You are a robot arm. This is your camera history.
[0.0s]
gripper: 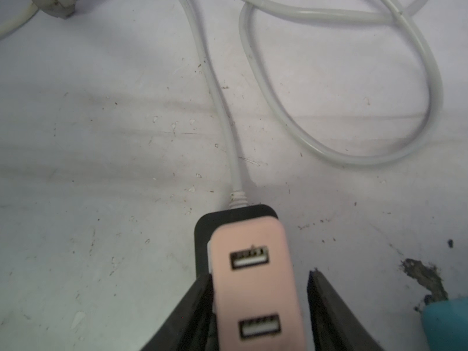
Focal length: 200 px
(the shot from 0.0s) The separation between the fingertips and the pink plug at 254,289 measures four centimetres.
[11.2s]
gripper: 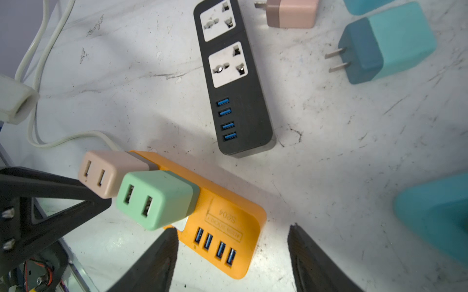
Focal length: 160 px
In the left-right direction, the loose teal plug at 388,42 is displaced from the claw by eleven centimetres right.
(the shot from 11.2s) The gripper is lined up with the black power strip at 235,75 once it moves one centimetre right and seven centimetres up.
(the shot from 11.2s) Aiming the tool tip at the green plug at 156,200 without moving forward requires five centimetres left and one centimetre up.
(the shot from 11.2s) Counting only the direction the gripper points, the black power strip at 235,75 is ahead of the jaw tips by ten centimetres.
